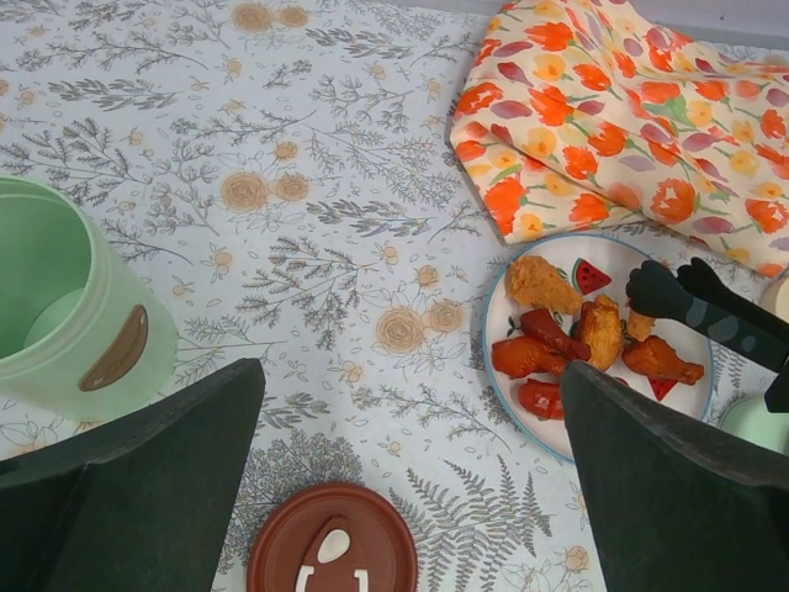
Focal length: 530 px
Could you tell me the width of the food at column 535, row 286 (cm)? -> 3.7 centimeters.
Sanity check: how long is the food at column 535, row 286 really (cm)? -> 5.6 centimeters.
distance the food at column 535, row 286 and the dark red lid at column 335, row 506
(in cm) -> 22.5 centimeters.
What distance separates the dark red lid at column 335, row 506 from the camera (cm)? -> 36.9 centimeters.
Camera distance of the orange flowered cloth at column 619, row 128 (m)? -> 0.481 meters.
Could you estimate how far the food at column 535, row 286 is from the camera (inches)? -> 16.9 inches.
